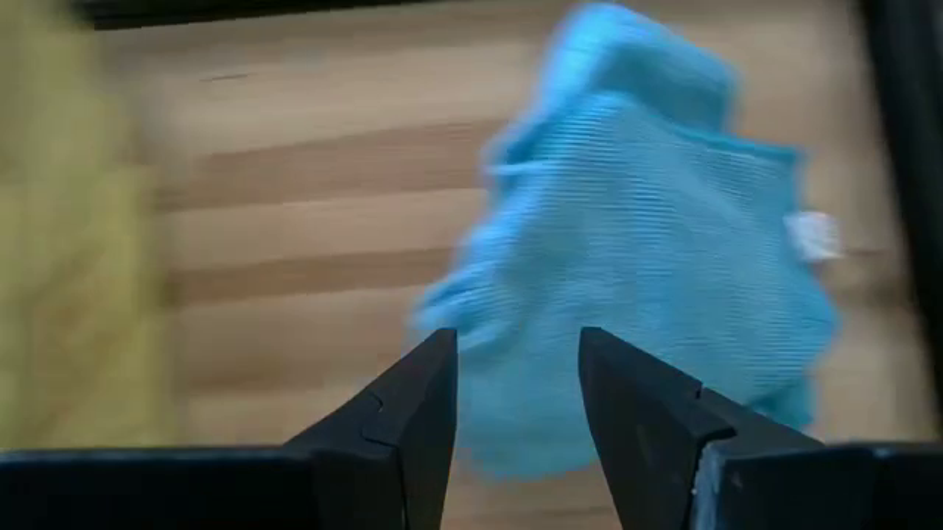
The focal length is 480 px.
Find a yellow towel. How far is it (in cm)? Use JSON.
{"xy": [83, 361], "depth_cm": 17.8}
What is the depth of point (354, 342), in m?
0.219
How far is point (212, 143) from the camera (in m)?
0.232
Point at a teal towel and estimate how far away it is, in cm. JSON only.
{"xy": [629, 240], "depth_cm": 18.8}
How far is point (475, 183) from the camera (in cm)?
22.8
